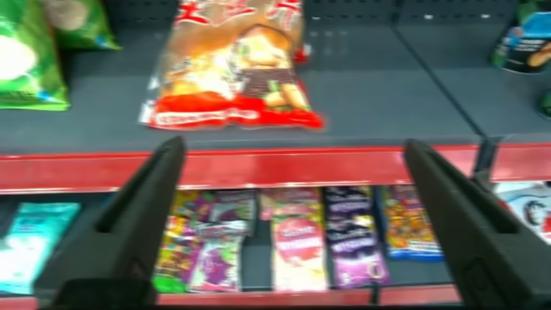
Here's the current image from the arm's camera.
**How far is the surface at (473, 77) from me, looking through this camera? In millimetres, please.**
366 millimeters

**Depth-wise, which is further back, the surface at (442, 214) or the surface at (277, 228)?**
the surface at (277, 228)

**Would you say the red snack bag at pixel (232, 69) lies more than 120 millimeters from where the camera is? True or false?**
true

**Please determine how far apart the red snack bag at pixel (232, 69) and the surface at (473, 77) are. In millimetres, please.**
310 millimeters

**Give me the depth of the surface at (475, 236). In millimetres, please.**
84 millimeters

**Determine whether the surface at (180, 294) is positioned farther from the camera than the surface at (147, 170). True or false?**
true

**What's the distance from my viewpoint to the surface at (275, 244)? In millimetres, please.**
628 millimeters

